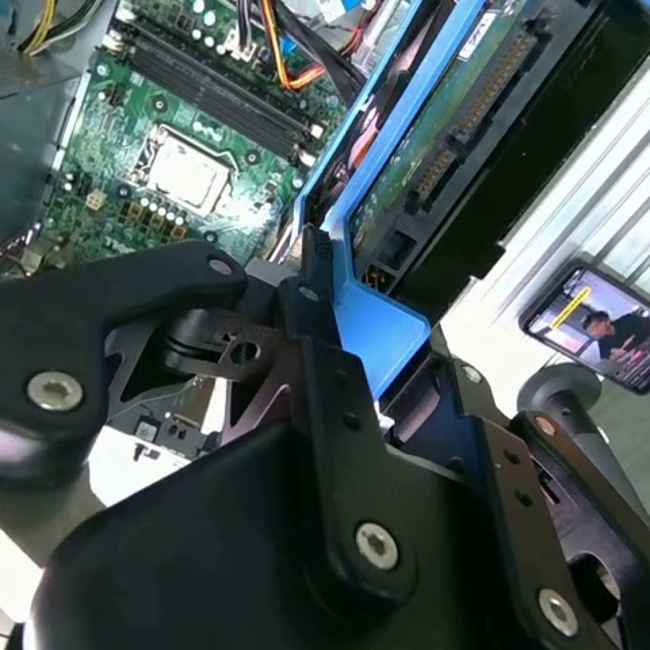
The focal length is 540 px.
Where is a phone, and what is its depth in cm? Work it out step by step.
Location: (584, 314)
Edges: (589, 367), (634, 293)
Size in pixels = √((634 - 589)² + (367 - 293)²) = 87 px
True size ≈ 7.9 cm
Distance = focal length · true size / size in pixels = 540 · 7.9 / 87 = 49.0 cm
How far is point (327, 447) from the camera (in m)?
0.07
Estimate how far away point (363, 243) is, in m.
0.14
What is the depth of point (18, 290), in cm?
7.7
